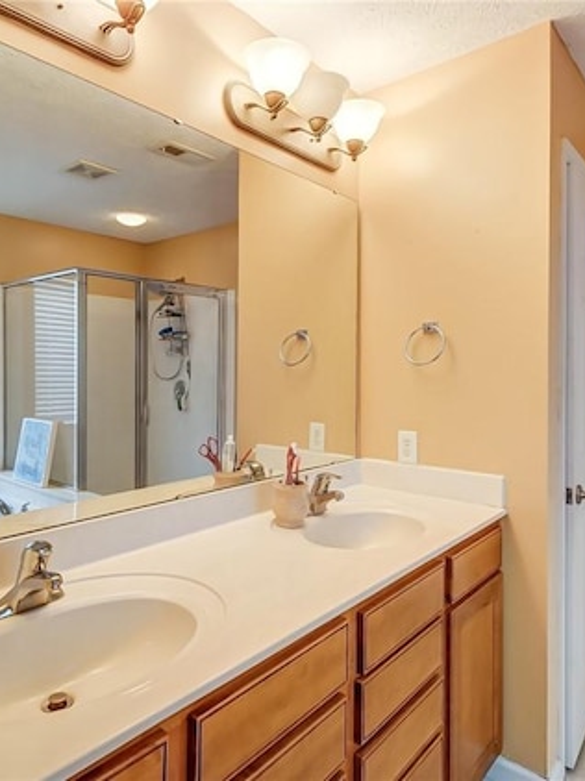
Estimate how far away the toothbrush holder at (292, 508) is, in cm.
154.9
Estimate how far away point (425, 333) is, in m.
1.878
